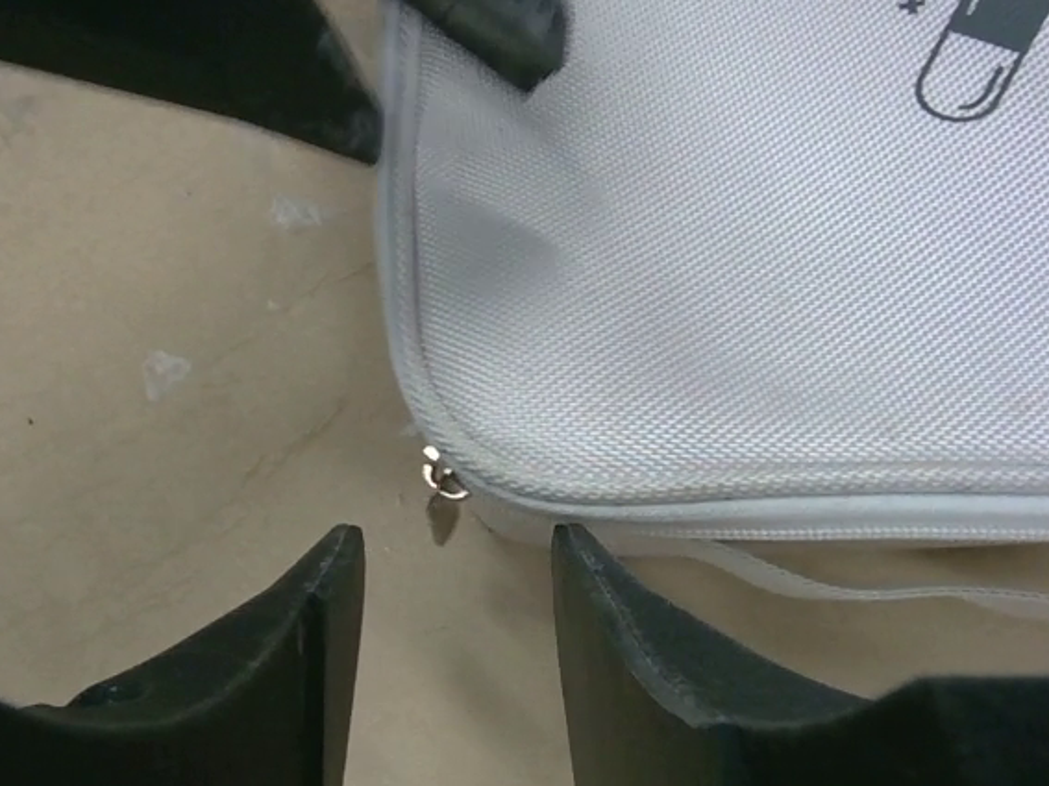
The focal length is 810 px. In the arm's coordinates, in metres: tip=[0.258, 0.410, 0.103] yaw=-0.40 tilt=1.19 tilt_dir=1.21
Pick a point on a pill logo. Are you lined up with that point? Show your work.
Pill logo: pixel (955, 84)
Going straight down, the gripper lands at: (490, 597)
Error right in the image ≈ 0.102 m
Error up in the image ≈ 0.091 m
Image right, in the arm's axes = (cos(yaw), sin(yaw)) = (cos(-0.40), sin(-0.40)) = (0.921, -0.389)
Image up, in the arm's axes = (-sin(yaw), cos(yaw)) = (0.389, 0.921)
Move = error right · image right + error up · image up = 0.102 · (0.921, -0.389) + 0.091 · (0.389, 0.921) = (0.129, 0.044) m
Target = tip + move = (0.258, 0.410) + (0.129, 0.044) = (0.387, 0.454) m
Distance to move = √(0.129² + 0.044²) = 0.136 m
Lined up (within 0.02 m)? 0.136 ≥ 0.02, so no
